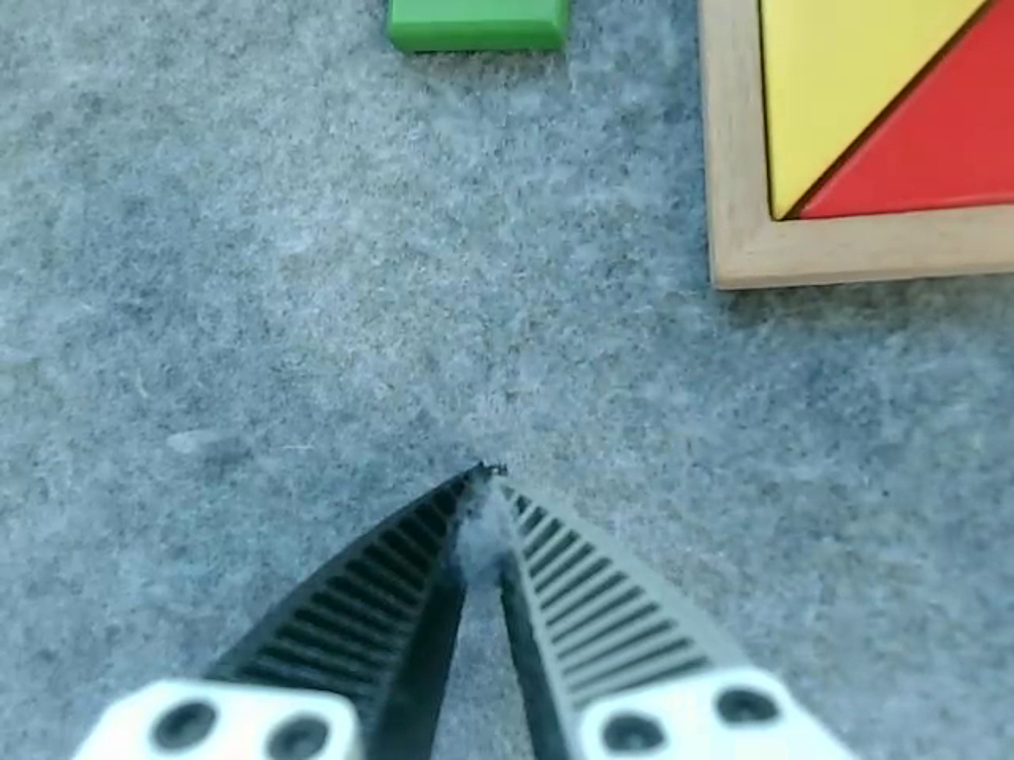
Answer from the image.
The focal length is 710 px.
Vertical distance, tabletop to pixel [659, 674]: 0.051 meters
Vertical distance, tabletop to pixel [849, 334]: 0.000 meters
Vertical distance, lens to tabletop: 0.136 meters
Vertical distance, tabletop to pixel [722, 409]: 0.000 meters
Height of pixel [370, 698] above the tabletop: 0.058 meters
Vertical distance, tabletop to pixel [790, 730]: 0.057 meters
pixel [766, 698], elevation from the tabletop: 0.053 meters
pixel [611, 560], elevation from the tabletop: 0.034 meters
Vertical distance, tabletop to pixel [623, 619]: 0.043 meters
